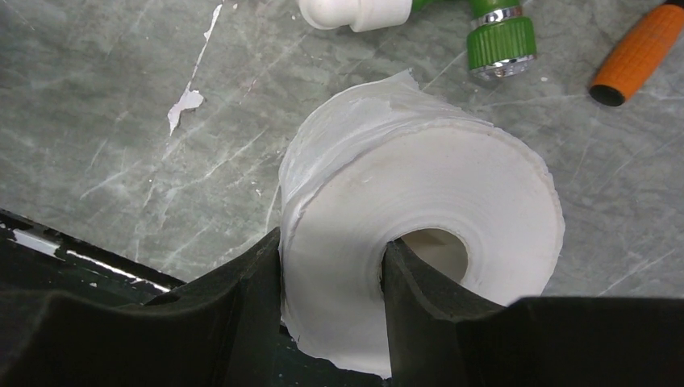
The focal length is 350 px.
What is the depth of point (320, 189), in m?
0.115
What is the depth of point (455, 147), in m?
0.114
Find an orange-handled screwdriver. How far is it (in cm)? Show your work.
Location: (640, 52)
Edge pixels: (624, 37), (657, 65)
Size in pixels = √((657 − 624)² + (65 − 37)²) = 43 px
True size ≈ 2.6 cm
Distance from the camera = focal length × true size ÷ size in pixels = 350 × 2.6 ÷ 43 = 21.2 cm
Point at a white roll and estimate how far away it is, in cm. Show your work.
Location: (400, 167)
Edge pixels: (283, 279), (525, 146)
Size in pixels = √((525 − 283)² + (279 − 146)²) = 276 px
True size ≈ 9.5 cm
Distance from the camera = focal length × true size ÷ size in pixels = 350 × 9.5 ÷ 276 = 12.0 cm
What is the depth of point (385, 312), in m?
0.129
